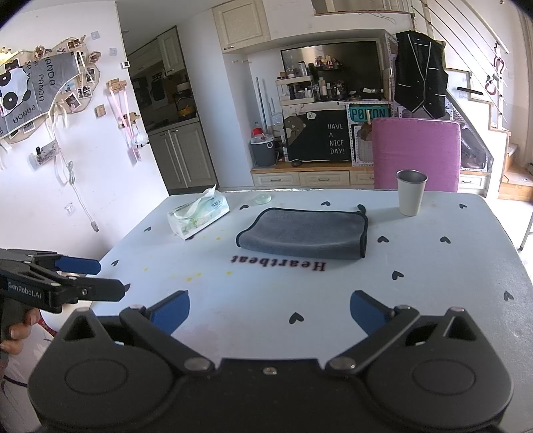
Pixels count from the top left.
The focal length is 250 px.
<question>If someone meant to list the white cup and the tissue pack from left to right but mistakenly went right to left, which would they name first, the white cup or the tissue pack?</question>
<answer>the white cup</answer>
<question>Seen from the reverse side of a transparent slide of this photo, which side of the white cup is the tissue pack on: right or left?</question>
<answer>right</answer>
